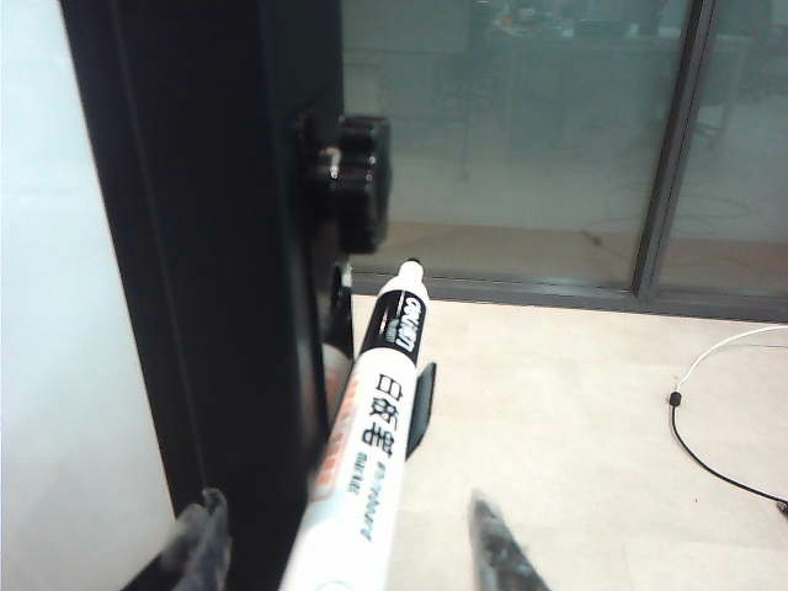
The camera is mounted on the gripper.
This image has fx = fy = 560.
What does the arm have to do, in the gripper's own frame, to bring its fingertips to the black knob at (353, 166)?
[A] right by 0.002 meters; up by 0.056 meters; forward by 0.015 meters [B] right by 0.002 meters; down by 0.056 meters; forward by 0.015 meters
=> A
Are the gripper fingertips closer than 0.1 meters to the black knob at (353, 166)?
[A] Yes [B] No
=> A
